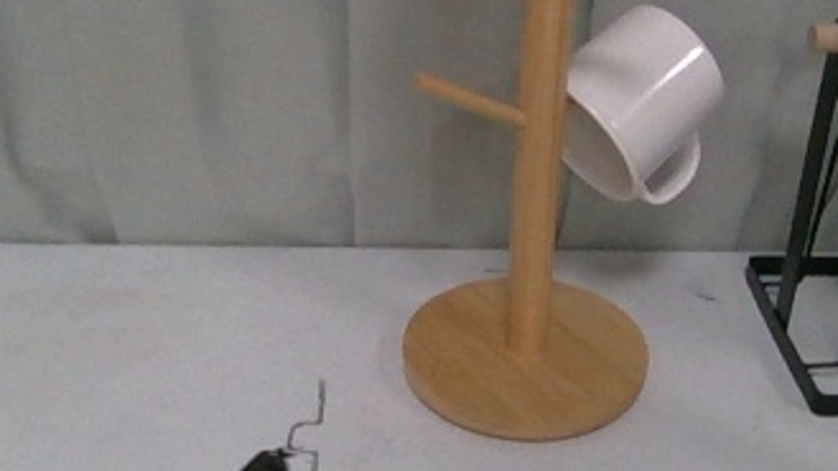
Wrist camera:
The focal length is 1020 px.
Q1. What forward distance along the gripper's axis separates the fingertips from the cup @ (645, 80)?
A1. 35.7 cm

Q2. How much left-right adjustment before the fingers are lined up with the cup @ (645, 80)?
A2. Right: 7.9 cm

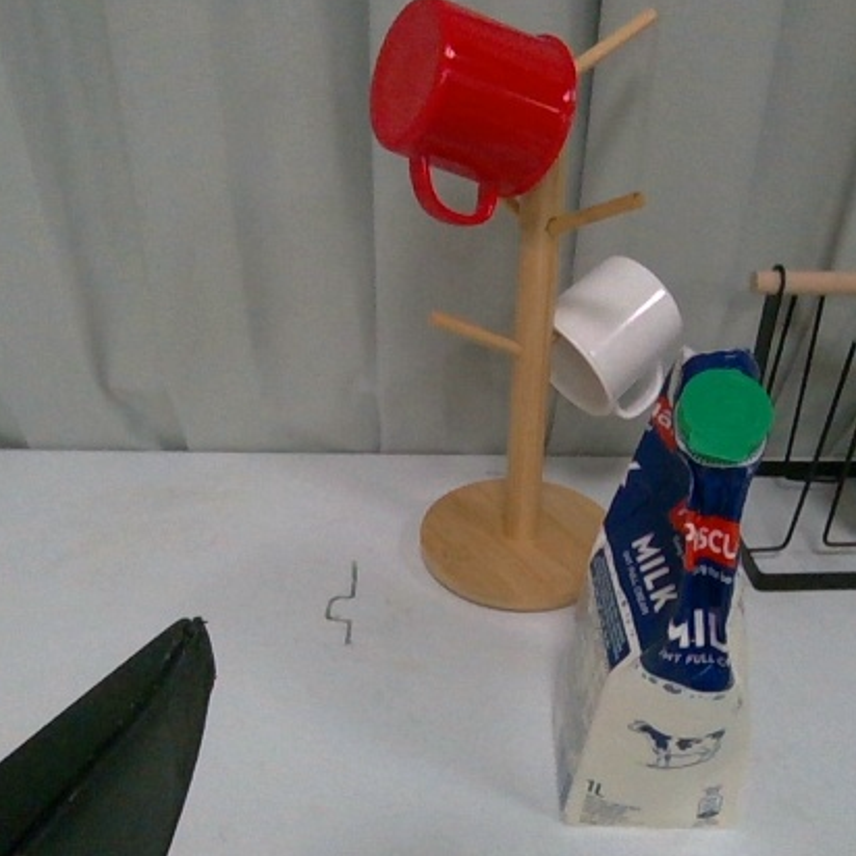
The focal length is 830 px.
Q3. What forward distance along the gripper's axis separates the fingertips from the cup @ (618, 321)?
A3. 35.6 cm

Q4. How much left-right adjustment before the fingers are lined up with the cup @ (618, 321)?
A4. Right: 7.9 cm

